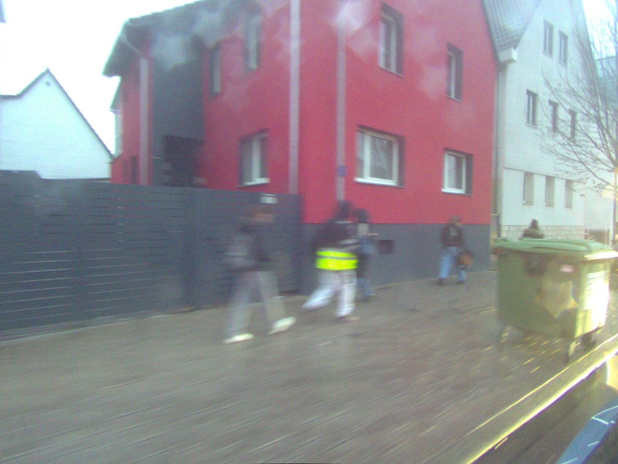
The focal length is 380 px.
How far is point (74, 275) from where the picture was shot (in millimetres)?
4866

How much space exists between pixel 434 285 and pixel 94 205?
714 centimetres

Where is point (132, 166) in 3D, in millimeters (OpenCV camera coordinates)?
(-6048, -2147, 12946)

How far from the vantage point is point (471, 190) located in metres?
11.8

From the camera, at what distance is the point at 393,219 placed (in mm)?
9168

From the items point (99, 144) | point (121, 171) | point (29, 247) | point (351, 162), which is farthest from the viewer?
point (99, 144)

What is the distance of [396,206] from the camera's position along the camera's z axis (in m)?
9.20

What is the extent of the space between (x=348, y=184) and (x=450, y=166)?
5.13 meters

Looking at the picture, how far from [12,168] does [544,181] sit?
86.0ft

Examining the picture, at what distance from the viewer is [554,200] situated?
16088 mm

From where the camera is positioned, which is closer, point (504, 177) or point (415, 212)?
point (415, 212)

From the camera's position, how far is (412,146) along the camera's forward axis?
9537 mm

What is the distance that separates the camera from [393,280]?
30.2ft

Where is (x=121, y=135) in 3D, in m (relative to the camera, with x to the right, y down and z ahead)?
(-7.13, -3.54, 14.32)

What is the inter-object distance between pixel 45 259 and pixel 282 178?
14.9ft

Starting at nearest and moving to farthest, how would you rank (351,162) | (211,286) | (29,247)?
(29,247) → (211,286) → (351,162)

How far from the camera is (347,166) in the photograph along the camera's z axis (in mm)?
7996

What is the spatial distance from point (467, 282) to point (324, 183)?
4.53 meters

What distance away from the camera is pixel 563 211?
1641 centimetres

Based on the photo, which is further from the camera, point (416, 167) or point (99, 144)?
point (99, 144)

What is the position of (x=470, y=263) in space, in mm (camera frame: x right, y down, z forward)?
(3924, 726, 9491)

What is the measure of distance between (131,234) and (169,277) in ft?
2.71
